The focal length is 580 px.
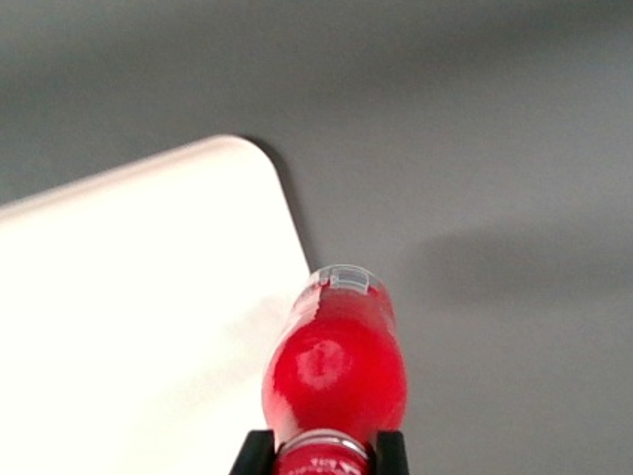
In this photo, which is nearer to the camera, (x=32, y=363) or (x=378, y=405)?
(x=378, y=405)

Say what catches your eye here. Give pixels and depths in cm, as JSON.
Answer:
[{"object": "cream-beige tray", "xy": [78, 356], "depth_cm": 43.1}, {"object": "bottle", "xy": [335, 371], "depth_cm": 16.3}]

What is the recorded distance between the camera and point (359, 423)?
0.151 m

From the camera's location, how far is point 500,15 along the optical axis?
1.215 feet

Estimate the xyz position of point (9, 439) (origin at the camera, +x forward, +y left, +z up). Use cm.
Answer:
(44.8, 23.6, -15.6)

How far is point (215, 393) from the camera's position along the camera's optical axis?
0.424 meters

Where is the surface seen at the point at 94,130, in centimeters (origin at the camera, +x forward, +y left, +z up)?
(40.7, 15.1, 7.3)

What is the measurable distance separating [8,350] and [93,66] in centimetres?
21.7

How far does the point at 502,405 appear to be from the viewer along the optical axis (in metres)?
0.408

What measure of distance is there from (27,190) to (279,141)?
18.2cm

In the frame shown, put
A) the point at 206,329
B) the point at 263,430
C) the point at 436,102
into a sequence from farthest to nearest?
the point at 206,329
the point at 436,102
the point at 263,430

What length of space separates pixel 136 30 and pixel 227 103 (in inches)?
2.99

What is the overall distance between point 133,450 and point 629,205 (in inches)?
15.80

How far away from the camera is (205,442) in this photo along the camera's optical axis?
43.1 centimetres

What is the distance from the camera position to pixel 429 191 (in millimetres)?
391

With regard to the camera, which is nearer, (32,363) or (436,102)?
(436,102)

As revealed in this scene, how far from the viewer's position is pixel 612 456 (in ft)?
1.333

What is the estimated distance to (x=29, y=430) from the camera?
44.5 centimetres
